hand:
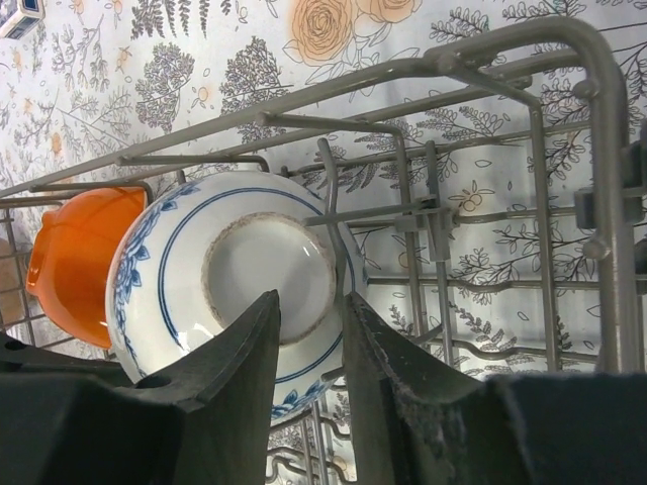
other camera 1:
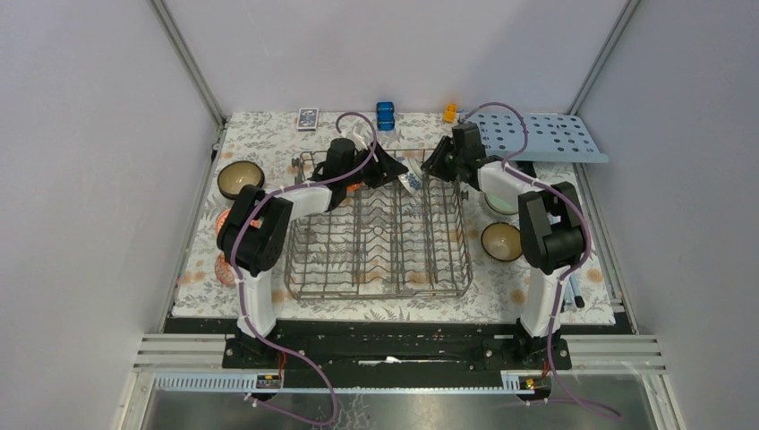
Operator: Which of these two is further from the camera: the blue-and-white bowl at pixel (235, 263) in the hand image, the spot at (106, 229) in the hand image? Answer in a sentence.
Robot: That's the spot at (106, 229) in the hand image.
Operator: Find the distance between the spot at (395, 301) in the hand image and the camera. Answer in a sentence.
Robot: The depth is 8.7 in.
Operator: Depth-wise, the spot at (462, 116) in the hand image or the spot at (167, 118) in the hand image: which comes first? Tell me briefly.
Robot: Closer: the spot at (462, 116) in the hand image
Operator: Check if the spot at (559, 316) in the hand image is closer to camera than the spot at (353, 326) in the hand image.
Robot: no
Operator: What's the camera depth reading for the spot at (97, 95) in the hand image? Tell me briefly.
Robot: Roughly 13.9 in.
